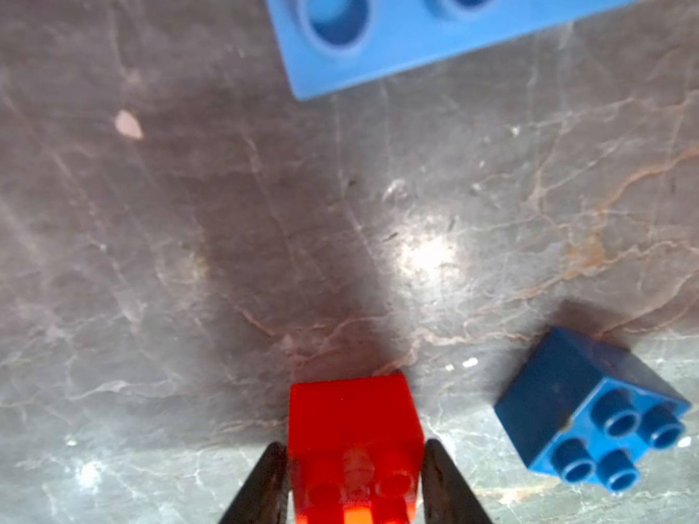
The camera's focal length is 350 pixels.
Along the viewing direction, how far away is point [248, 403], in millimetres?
95 mm.

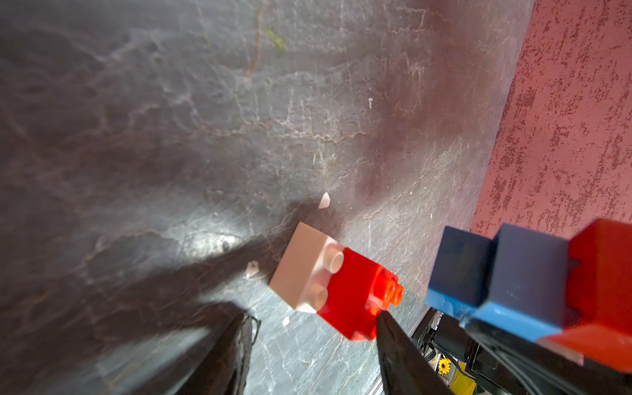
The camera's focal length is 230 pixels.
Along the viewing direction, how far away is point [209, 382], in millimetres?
62 mm.

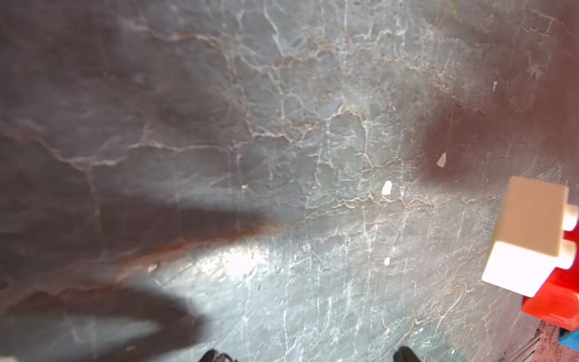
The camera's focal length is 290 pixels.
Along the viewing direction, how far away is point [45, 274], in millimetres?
75 mm.

